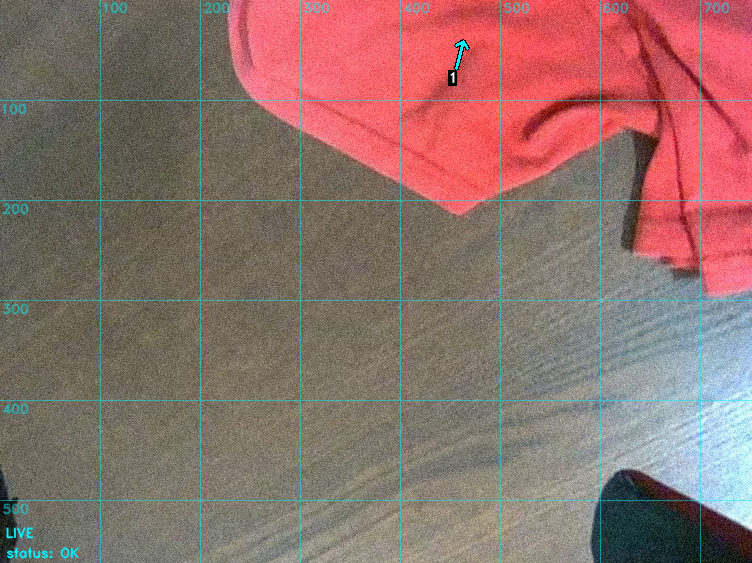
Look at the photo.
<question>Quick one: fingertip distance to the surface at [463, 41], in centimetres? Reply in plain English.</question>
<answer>The straight-line distance between the gripper tips and the surface at [463, 41] is 23.4 cm.</answer>
